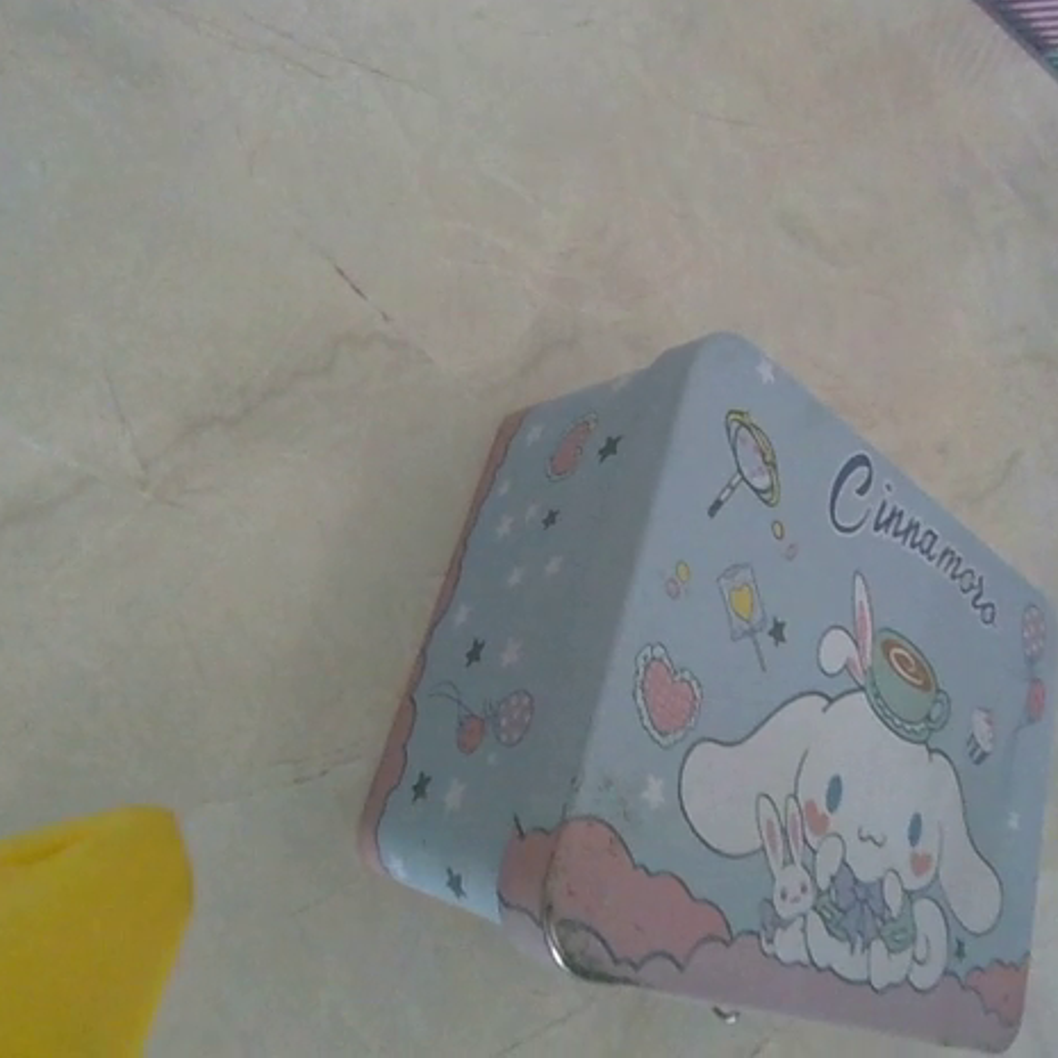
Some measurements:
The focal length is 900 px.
In reality, the pale-blue tin is five inches wide.
From the white cartoon dog at (840,797) to the pale-blue tin at (613,604) it is three inches.
Measured from the camera, the pale-blue tin is six inches away.
